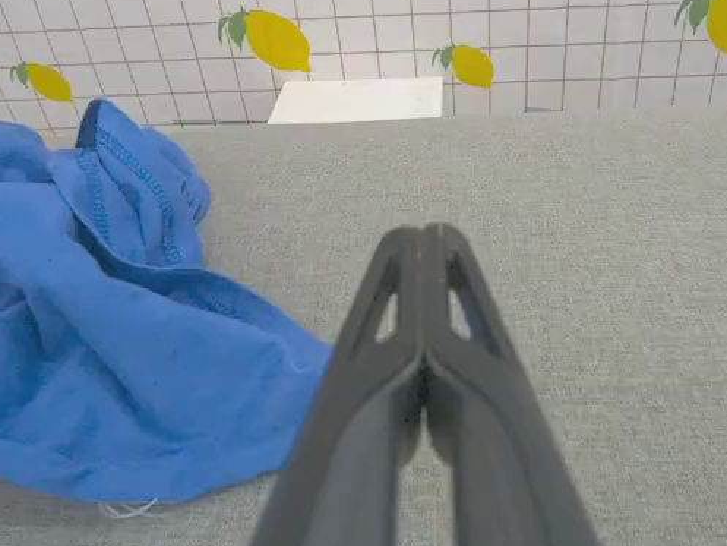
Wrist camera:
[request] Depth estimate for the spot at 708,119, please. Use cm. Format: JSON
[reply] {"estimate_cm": 40.5}
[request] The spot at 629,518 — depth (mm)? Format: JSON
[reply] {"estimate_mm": 226}
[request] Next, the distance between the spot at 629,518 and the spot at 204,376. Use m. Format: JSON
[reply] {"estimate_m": 0.147}
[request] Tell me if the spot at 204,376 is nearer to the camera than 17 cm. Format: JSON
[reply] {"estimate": false}
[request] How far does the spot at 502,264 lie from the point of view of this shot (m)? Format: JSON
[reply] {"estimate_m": 0.316}
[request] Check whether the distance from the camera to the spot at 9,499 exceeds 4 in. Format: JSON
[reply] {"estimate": true}
